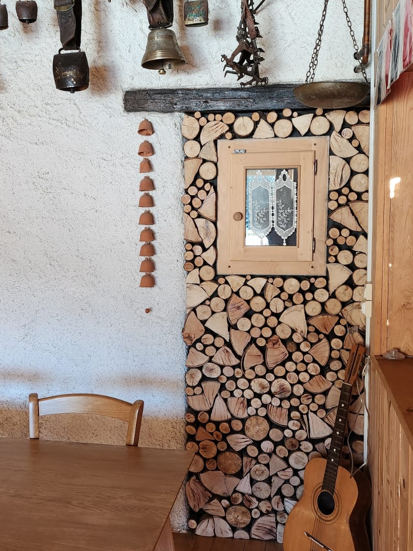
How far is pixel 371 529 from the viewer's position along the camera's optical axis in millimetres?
2362

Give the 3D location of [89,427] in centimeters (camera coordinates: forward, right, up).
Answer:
(285, -62, -80)

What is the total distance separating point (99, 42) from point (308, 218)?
1.35m

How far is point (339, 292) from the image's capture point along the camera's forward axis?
8.32 ft

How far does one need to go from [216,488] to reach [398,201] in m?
1.61

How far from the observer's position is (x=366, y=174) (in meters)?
2.48

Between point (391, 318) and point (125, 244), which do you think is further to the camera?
point (125, 244)

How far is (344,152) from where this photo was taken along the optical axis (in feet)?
8.10

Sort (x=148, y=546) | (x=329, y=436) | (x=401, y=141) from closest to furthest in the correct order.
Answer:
(x=148, y=546)
(x=401, y=141)
(x=329, y=436)

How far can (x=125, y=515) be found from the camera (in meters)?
1.44

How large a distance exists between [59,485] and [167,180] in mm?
1542

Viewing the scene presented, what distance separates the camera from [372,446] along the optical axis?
2370mm

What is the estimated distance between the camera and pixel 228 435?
8.76 feet

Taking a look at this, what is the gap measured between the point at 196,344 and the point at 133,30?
1571mm

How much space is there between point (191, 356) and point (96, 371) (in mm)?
532

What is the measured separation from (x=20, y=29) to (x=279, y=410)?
91.0 inches

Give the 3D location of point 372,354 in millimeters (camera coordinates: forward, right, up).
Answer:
(2296, 692, -329)

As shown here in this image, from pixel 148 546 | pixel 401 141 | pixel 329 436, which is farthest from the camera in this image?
pixel 329 436

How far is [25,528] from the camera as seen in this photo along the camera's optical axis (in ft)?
4.55

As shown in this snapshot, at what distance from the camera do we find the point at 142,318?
275cm

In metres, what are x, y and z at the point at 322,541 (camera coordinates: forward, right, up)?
(2.29, 0.48, -1.10)

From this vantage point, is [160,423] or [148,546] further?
[160,423]

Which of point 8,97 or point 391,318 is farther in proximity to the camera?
point 8,97
